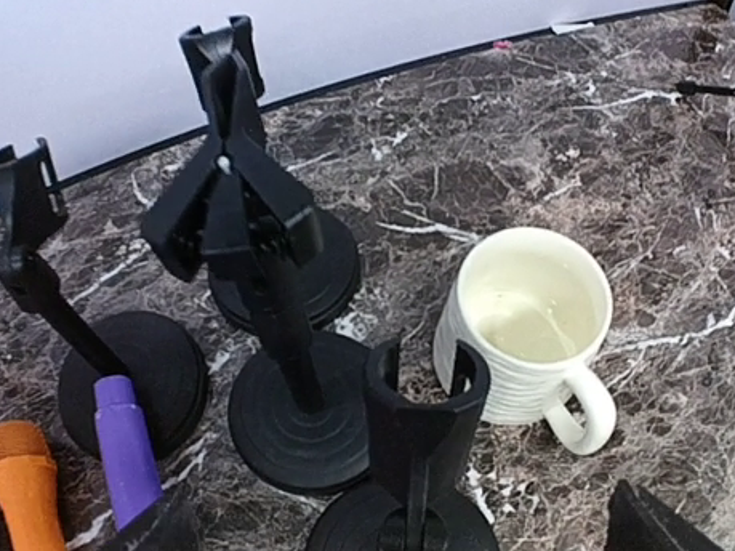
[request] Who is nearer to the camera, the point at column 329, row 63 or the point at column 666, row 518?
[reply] The point at column 666, row 518 is closer to the camera.
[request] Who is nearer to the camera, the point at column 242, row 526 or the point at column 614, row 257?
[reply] The point at column 242, row 526 is closer to the camera.
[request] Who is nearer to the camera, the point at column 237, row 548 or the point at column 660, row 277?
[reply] The point at column 237, row 548 is closer to the camera.
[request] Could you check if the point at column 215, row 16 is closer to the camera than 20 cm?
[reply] nope
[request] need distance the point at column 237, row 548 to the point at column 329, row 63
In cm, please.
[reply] My estimate is 44.3 cm.
